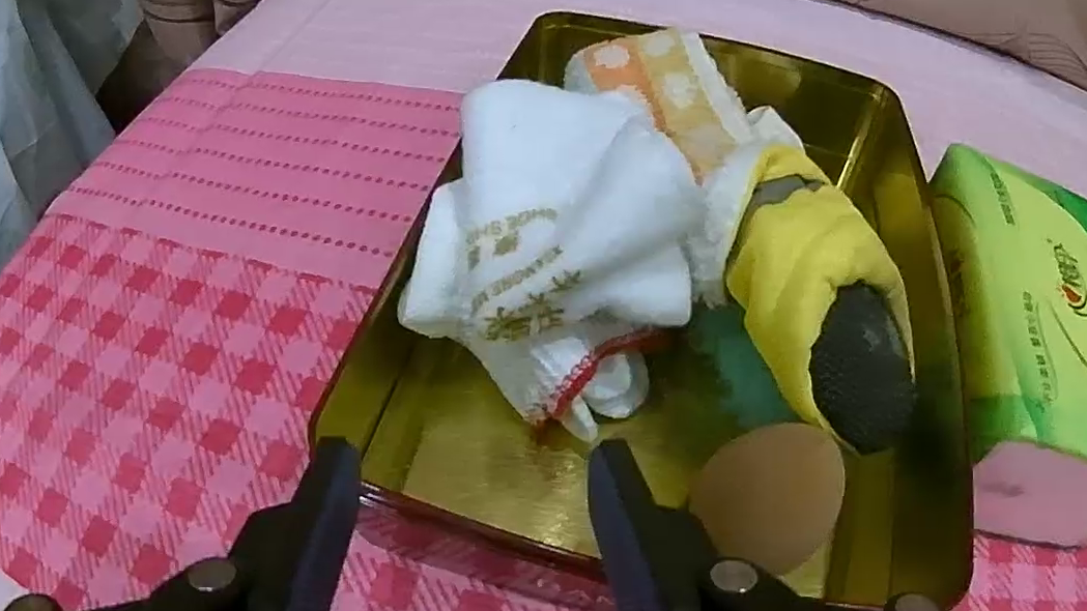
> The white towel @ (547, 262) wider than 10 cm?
no
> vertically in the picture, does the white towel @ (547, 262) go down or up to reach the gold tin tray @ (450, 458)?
down
